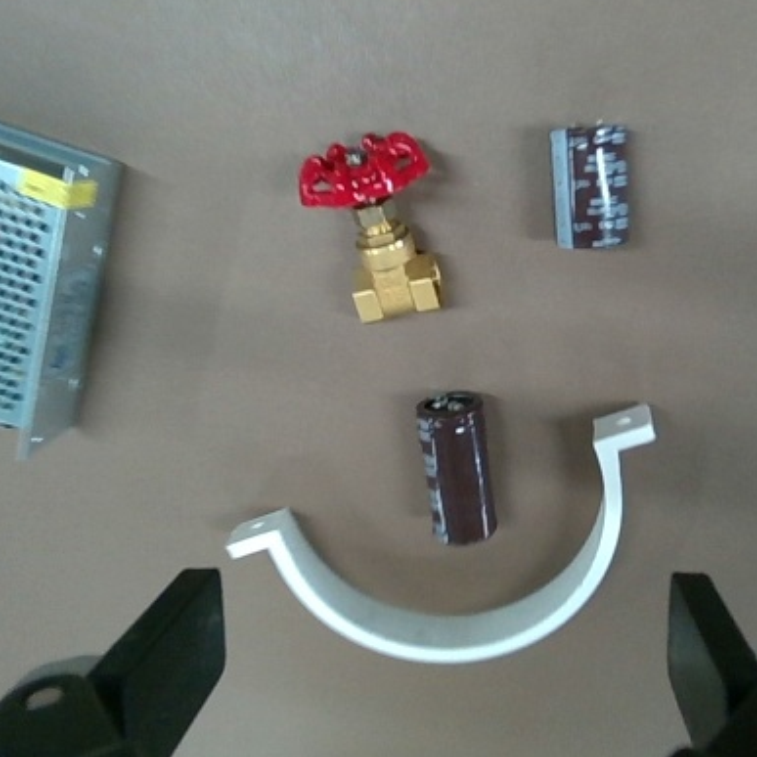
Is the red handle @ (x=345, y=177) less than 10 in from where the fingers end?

Yes.

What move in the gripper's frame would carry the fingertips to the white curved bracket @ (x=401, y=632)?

Left 1.3 in, down 4.0 in, forward 7.4 in.

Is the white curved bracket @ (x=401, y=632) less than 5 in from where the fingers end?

No.

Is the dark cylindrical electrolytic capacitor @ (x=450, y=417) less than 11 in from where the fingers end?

Yes.

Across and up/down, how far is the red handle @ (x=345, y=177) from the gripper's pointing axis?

Left 1.7 in, up 4.2 in.

